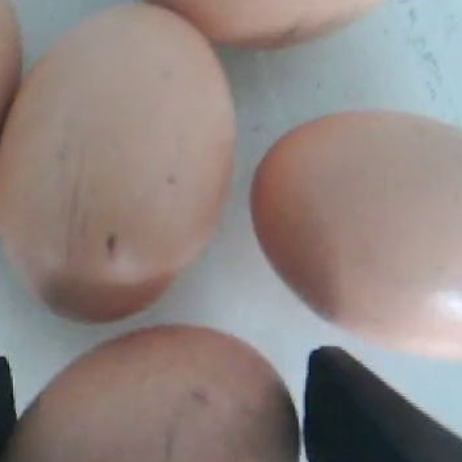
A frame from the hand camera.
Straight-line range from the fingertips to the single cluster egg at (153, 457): 2.7 cm.
